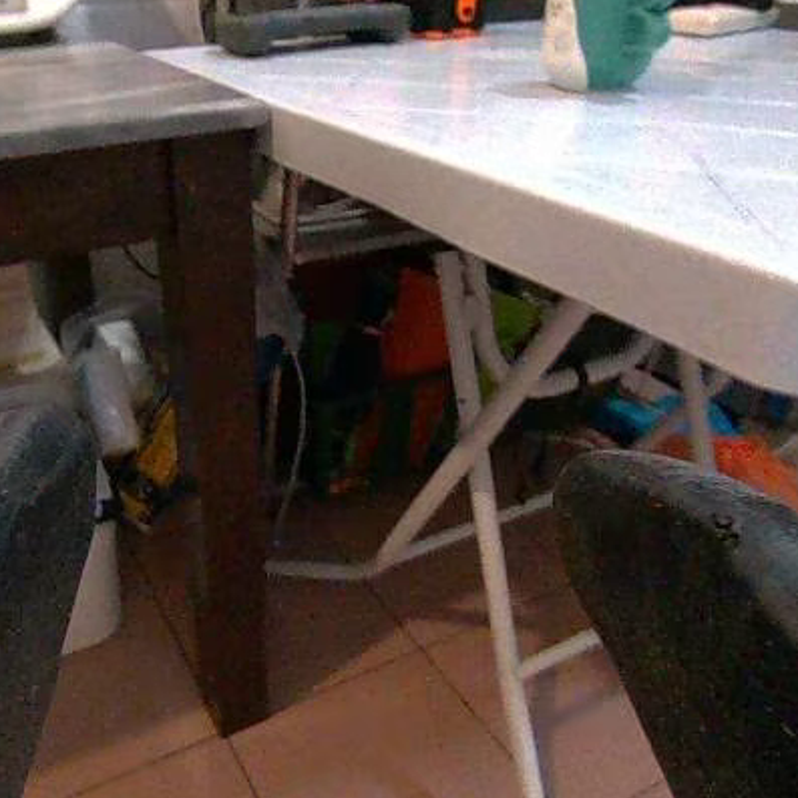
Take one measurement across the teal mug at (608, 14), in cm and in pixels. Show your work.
True span ≈ 8.1 cm
Endpoints: (548, 6), (667, 23)
Span in pixels = √((667 - 548)² + (23 - 6)²) = 120 px
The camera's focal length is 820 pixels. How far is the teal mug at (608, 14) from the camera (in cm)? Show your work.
Distance from the camera = focal length × true span / span in pixels = 820 × 8.1 / 120 = 55.4 cm
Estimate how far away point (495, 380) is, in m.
0.848
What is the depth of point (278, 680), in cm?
102.1
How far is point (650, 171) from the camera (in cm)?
40.3
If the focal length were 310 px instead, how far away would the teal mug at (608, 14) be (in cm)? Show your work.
Distance from the camera = focal length × true span / span in pixels = 310 × 8.1 / 120 = 20.9 cm
